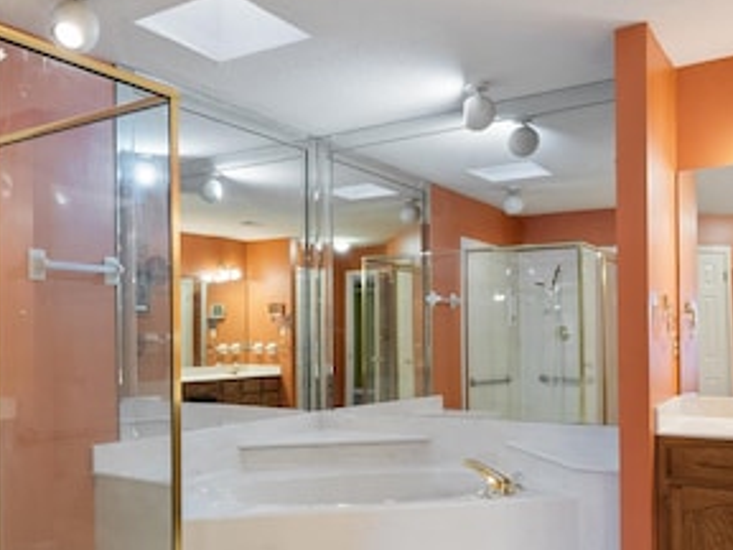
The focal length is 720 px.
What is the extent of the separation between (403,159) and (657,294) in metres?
2.08

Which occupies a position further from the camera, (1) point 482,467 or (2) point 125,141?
(1) point 482,467

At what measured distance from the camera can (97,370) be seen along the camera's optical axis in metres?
3.10

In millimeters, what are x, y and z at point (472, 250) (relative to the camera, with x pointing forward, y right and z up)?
(4933, 682, 144)

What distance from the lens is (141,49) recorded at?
3.32 m

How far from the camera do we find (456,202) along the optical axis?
5291 mm

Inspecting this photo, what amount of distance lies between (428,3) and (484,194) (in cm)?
236

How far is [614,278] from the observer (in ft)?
11.4

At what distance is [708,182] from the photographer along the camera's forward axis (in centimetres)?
374

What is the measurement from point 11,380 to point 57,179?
913mm

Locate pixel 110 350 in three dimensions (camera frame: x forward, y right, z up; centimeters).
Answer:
(312, -115, -34)

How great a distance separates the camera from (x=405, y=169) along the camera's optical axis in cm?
508

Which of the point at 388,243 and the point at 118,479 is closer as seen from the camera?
the point at 118,479

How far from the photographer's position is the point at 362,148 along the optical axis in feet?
16.0

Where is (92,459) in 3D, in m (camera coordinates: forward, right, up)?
(3.00, -1.20, -0.81)

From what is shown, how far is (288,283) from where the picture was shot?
4.73m

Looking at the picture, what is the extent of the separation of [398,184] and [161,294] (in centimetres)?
252

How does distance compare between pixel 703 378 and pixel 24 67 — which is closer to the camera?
pixel 24 67

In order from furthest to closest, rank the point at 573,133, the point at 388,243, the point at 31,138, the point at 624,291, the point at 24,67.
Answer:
the point at 388,243
the point at 573,133
the point at 624,291
the point at 31,138
the point at 24,67

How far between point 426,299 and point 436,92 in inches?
57.8

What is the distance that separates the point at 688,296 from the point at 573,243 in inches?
31.4

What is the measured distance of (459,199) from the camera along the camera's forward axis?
17.4ft

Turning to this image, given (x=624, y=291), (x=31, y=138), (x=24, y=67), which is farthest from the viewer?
(x=624, y=291)
